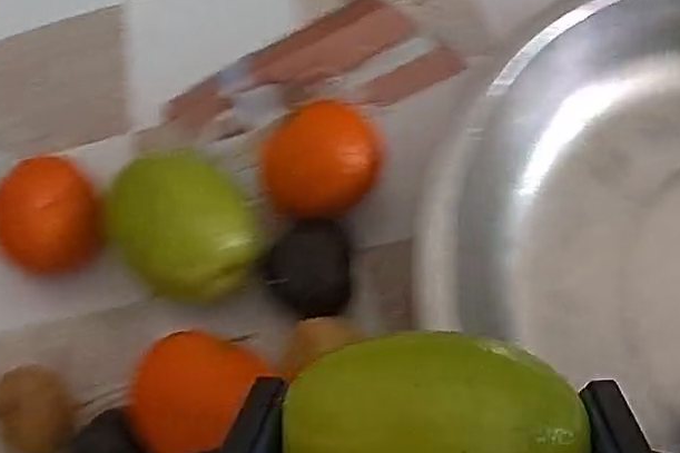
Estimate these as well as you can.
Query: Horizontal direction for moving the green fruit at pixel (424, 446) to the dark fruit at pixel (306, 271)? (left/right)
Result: left
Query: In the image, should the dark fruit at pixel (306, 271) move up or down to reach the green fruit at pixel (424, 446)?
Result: down
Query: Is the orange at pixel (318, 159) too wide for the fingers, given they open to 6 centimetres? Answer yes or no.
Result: no
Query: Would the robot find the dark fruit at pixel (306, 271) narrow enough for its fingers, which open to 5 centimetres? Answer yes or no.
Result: yes
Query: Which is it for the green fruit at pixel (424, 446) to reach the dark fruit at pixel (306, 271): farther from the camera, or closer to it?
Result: farther
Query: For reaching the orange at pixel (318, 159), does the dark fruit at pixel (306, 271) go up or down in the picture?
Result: up
